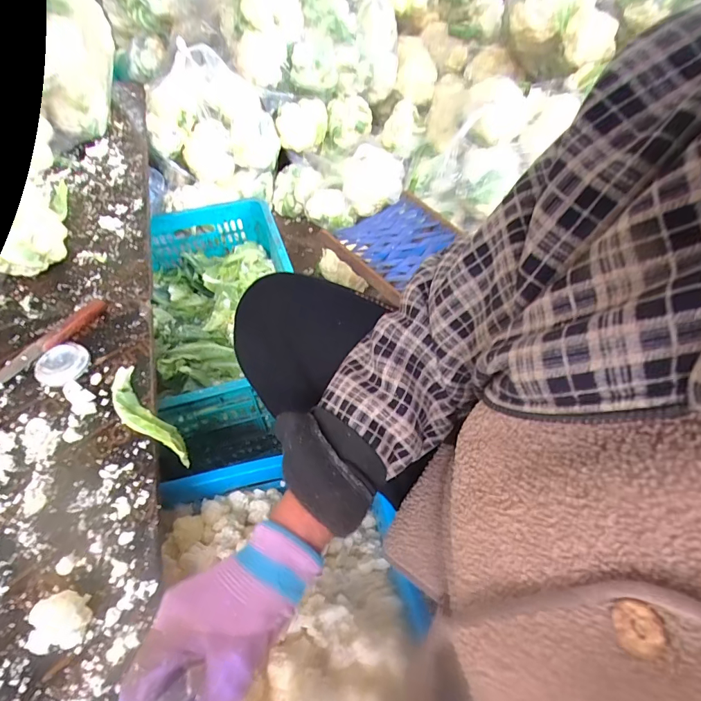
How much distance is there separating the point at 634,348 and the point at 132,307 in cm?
66.9

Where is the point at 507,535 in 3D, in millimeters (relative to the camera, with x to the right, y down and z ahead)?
(78, 91, 206)

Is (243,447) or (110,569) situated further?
(243,447)

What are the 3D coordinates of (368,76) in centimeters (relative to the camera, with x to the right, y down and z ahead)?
(7.7, -118.7, 180.3)

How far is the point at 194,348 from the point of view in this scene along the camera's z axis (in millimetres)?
833

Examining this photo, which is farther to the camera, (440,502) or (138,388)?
(138,388)

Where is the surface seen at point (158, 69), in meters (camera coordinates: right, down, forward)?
(-0.986, -1.447, 2.143)

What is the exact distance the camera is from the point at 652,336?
0.497ft

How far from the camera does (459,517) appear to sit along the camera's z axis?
239mm

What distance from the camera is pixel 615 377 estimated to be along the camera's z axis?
16.1 centimetres

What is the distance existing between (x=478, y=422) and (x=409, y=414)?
8.5 centimetres

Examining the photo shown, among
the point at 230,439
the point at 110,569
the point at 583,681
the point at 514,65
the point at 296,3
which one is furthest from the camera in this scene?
the point at 296,3

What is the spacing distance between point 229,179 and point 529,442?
1.485 metres

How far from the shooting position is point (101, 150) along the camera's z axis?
104.2cm

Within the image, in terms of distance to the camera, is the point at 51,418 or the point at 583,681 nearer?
the point at 583,681

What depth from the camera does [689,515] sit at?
0.151 m

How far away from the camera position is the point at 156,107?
1324 mm

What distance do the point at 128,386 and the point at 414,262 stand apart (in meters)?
0.570

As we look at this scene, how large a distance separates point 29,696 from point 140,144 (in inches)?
46.83

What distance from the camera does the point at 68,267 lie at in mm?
727

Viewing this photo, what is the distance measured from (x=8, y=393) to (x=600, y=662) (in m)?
0.675

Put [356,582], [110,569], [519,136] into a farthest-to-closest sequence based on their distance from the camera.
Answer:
1. [519,136]
2. [356,582]
3. [110,569]

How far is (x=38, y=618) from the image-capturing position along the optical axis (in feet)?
1.182
